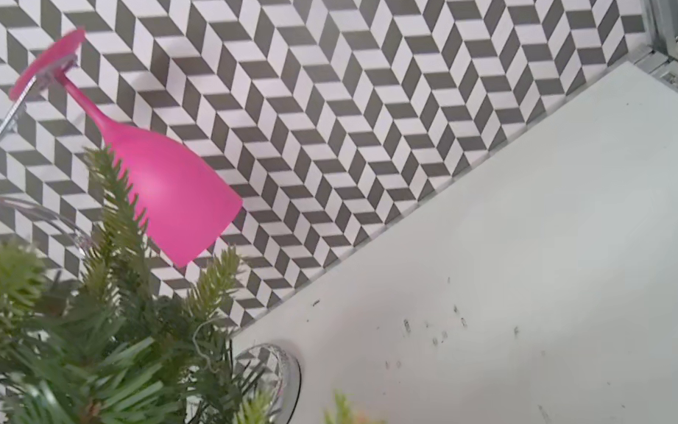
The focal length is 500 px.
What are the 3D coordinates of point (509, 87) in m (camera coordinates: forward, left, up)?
(0.571, -0.183, 0.120)

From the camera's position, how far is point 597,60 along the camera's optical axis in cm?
56.8

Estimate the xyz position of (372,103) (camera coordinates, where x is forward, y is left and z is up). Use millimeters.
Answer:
(561, -36, 103)

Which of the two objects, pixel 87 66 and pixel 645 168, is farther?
pixel 87 66

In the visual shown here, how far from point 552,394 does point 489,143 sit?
1.068 ft

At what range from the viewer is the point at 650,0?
0.536 meters

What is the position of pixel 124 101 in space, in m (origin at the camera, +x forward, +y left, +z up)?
(0.525, 0.218, 0.100)

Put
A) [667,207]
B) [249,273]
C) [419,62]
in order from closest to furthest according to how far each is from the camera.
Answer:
[667,207] < [419,62] < [249,273]

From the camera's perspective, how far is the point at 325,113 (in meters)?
0.561

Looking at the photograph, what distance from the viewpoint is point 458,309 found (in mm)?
434

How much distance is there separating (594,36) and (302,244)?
1.249 ft

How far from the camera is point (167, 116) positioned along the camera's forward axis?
53.9 cm

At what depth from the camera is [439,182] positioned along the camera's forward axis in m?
0.615

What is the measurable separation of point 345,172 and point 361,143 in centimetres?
3.8

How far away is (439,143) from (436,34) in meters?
0.109

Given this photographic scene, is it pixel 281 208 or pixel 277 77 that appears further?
pixel 281 208

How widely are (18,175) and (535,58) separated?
55.8 cm

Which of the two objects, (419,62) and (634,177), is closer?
(634,177)

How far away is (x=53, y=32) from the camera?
1.578 ft

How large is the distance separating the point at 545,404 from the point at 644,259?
0.424 ft

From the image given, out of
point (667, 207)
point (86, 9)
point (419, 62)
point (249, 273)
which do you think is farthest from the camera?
point (249, 273)

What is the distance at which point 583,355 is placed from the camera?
1.124 feet

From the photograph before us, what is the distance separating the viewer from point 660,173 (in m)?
0.420
